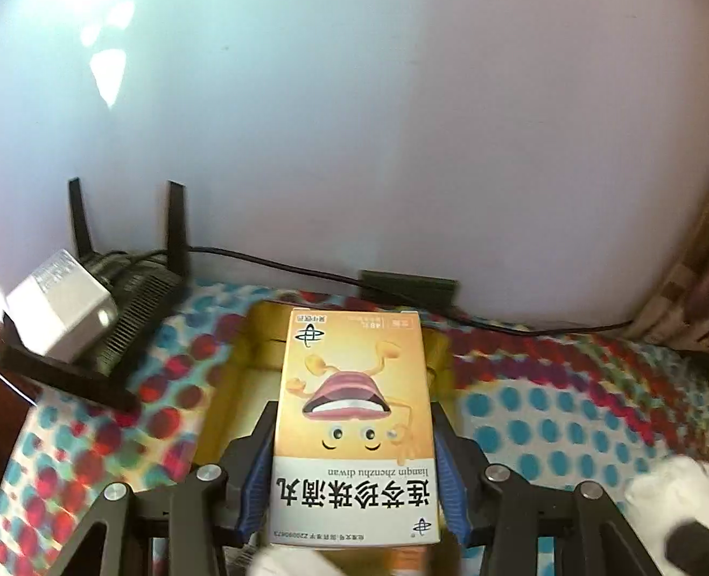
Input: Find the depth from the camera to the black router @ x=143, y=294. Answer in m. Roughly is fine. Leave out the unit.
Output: 0.26
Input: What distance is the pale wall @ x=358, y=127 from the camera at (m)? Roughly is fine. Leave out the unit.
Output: 0.24
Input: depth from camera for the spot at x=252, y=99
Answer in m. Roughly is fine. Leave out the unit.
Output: 0.22
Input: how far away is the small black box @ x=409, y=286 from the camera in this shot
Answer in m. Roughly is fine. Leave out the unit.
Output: 0.33
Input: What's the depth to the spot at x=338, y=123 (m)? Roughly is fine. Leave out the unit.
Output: 0.23
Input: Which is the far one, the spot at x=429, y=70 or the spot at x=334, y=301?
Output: spot at x=334, y=301
